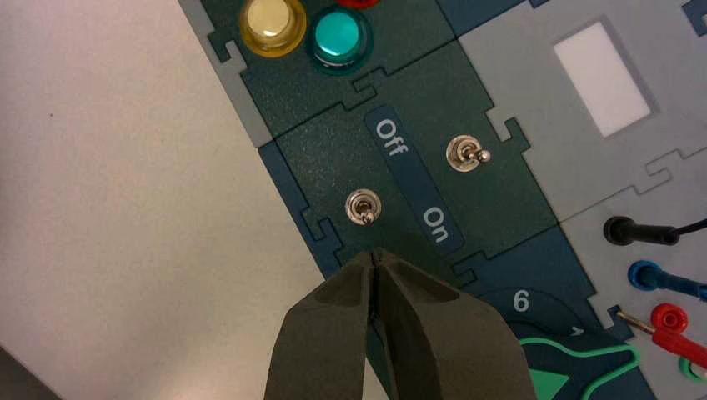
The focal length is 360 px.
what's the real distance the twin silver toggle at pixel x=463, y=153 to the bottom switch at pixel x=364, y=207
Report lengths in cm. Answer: 5.2 cm
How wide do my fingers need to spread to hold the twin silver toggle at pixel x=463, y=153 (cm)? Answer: 1.6 cm
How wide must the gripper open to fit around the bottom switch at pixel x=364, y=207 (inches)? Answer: 0.7 in
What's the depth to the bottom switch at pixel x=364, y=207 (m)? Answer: 0.167 m
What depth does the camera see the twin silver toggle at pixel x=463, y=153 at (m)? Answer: 0.163 m
